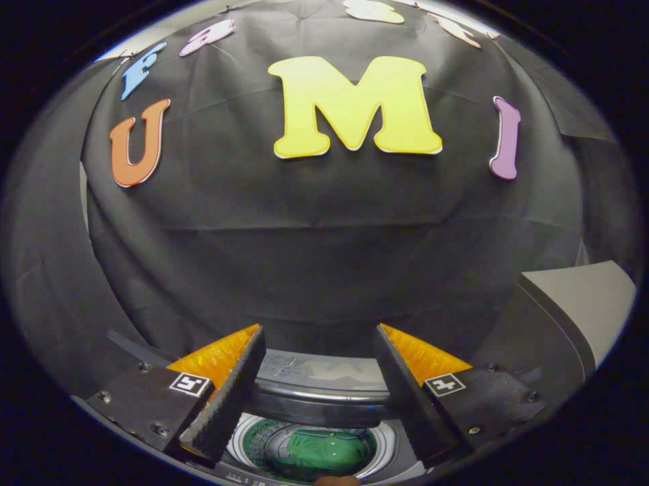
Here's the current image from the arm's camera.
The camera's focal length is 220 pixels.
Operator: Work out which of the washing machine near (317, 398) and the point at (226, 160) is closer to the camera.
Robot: the washing machine near (317, 398)
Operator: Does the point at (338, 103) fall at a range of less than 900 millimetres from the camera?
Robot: yes
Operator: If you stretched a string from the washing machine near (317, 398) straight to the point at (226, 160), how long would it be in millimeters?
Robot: 551 millimetres
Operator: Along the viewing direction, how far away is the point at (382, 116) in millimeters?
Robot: 373 millimetres
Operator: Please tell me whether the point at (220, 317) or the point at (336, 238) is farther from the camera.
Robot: the point at (220, 317)
